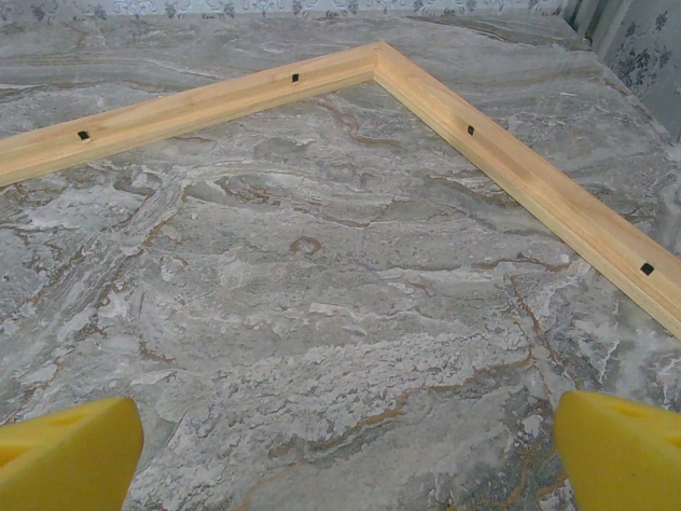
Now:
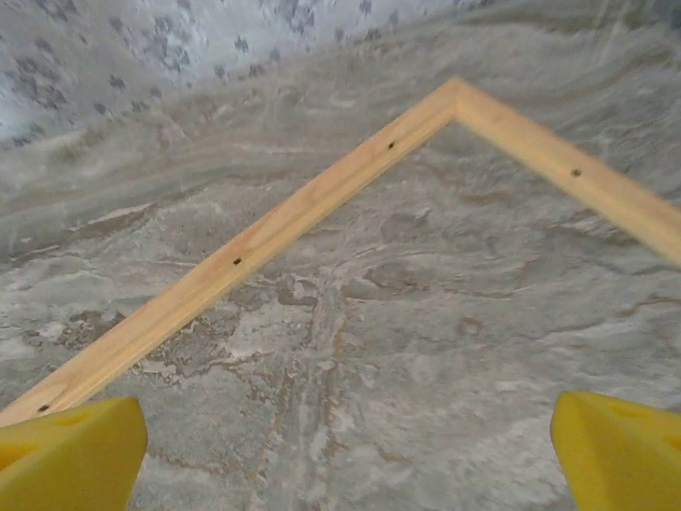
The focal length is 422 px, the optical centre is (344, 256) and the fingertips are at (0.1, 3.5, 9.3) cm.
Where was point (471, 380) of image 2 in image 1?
[284, 295]
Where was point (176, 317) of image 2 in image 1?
out of view
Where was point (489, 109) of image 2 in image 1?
[405, 68]
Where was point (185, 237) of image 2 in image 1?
[51, 117]
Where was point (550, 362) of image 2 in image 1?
[382, 295]
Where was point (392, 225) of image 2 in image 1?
[269, 146]
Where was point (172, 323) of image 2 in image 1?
out of view
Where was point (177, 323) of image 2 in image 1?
out of view
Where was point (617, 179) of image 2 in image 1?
[515, 144]
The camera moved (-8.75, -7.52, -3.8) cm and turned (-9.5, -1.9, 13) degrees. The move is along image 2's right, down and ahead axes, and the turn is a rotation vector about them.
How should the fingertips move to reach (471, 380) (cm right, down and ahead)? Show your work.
Match in image 1: (284, 295)
Lens distortion: small
With the camera's turn undone = (284, 295) rotated by (9.5, 1.9, -13) degrees = (301, 236)
Disparity in x = 301 - 471 = -170 px
Pixels from centre = 301 - 344 = -43 px
Depth = (focal length * move right - pixels from centre * move ahead) / disparity = (422 * (-8.75) - (-43) * (-3.8)) / (-170) = (-3692.5 - 163.4) / (-170) = -3855.9 / (-170) = 22.7 cm
Right of the camera = (x - centre x) * depth / focal length = (471 - 344) * 22.7 / 422 = 6.8 cm
Down from the camera = (y - centre y) * depth / focal length = (380 - 256) * 22.7 / 422 = 6.7 cm
From the fingertips = (right, down, depth) - fingertips = (6.8, 6.7, 22.7) - (0.1, 3.5, 9.3) = (6.7, 3.2, 13.4) cm
Between the fingers? no
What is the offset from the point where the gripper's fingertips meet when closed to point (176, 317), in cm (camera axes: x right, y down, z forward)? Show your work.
Match in image 1: out of view, so can't triangulate
Depth by eye ≈ 25.9 cm
Right of the camera = (x - centre x) * depth / focal length = (176 - 344) * 25.9 / 422 = -10.3 cm
Down from the camera = (y - centre y) * depth / focal length = (317 - 256) * 25.9 / 422 = 3.7 cm
From the fingertips = (right, down, depth) - fingertips = (-10.3, 3.7, 25.9) - (0.1, 3.5, 9.3) = (-10.4, 0.2, 16.6) cm
Between the fingers? no
